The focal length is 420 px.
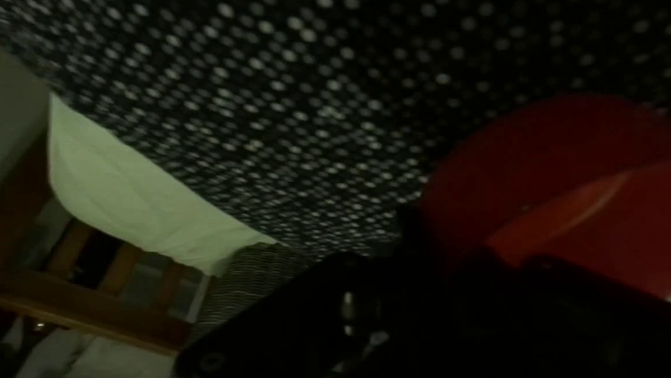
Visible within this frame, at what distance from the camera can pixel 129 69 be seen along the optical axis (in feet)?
0.619

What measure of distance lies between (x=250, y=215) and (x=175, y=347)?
67.1 centimetres

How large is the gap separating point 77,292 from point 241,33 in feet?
2.681

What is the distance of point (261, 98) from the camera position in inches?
7.05

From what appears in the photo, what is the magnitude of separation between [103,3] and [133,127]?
6.9 centimetres

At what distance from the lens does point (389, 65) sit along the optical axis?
0.505ft

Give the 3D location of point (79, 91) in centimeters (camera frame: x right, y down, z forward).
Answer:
(-13.0, -5.0, 21.8)

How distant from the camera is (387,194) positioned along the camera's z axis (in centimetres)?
21.1

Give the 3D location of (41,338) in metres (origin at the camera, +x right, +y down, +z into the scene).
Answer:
(-1.119, 0.570, 1.632)

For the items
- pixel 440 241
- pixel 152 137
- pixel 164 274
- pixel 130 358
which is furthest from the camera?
pixel 130 358

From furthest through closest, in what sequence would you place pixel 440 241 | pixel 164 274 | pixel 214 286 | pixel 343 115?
pixel 164 274
pixel 214 286
pixel 343 115
pixel 440 241

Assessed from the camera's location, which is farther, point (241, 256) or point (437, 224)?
point (241, 256)

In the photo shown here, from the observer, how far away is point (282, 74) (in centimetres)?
16.7

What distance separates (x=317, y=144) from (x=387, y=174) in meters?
0.036

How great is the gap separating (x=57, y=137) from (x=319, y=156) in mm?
596

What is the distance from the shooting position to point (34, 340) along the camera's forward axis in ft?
5.322

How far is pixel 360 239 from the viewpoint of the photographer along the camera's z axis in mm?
260

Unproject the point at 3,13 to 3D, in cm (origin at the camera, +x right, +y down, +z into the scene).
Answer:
(-15.6, -8.2, 20.0)

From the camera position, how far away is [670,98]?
5.99 inches

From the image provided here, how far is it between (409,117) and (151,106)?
122mm

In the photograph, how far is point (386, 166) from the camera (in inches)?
7.63

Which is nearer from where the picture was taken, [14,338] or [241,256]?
[241,256]
